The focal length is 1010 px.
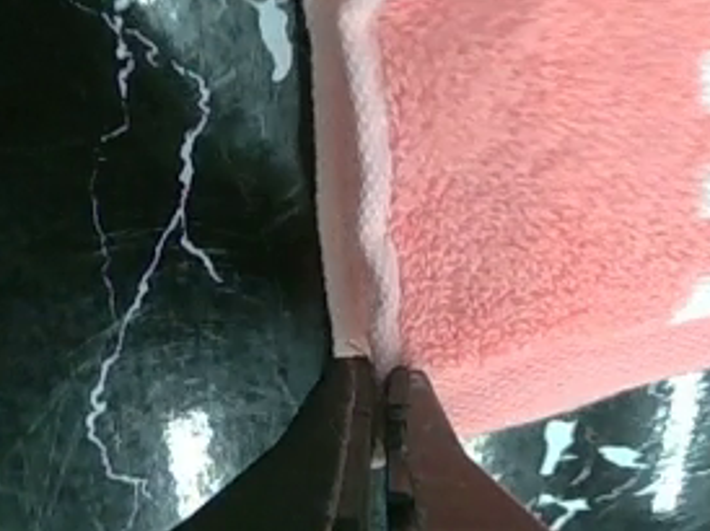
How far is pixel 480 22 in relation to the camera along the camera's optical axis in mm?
147

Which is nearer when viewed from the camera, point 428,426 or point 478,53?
point 428,426

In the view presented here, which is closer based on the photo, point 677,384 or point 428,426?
point 428,426

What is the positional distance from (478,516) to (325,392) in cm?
4.4

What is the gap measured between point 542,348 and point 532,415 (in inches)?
0.62

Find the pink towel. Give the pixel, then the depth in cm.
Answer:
(599, 102), 16.2 cm

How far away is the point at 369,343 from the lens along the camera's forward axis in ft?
0.535

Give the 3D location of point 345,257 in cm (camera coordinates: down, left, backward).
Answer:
(-0.1, 0.1, -15.7)

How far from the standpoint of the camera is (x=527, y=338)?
0.579 ft

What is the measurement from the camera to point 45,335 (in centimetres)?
14.4

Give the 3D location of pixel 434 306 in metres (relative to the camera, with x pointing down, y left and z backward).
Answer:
(0.007, -0.013, -0.165)

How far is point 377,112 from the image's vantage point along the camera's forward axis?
14.6cm

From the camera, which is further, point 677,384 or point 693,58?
point 677,384

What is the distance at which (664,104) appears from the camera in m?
0.167

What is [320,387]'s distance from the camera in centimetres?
13.2

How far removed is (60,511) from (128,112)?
0.220ft

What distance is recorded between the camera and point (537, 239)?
6.65 inches

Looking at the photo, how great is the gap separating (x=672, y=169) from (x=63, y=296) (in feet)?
0.340
